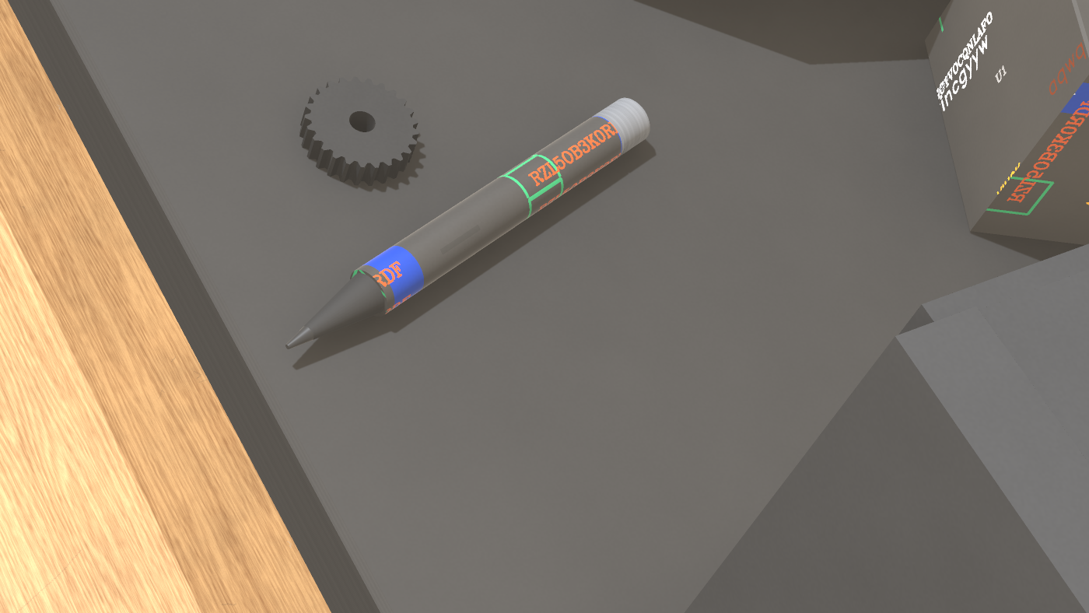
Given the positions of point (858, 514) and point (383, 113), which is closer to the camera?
point (858, 514)

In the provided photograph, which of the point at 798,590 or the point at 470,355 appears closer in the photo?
the point at 798,590

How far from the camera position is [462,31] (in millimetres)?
565

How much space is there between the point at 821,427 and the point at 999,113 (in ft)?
0.365

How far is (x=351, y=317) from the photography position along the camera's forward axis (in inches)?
19.27

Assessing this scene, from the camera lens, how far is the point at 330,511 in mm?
469

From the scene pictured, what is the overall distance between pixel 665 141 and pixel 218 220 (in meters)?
0.131

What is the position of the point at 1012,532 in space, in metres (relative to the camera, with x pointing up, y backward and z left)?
(-0.032, -0.285, -0.066)

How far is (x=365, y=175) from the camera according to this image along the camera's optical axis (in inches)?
20.59

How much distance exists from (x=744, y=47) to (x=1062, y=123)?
10.0 centimetres

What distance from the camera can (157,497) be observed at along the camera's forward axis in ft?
4.014

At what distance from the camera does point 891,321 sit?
21.63 inches

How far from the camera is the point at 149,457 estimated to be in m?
1.237

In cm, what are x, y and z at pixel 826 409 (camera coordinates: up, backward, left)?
(-2.7, -52.6, -7.3)

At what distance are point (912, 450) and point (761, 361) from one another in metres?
0.230

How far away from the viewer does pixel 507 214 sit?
1.699ft

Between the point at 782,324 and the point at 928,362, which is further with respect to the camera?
the point at 782,324
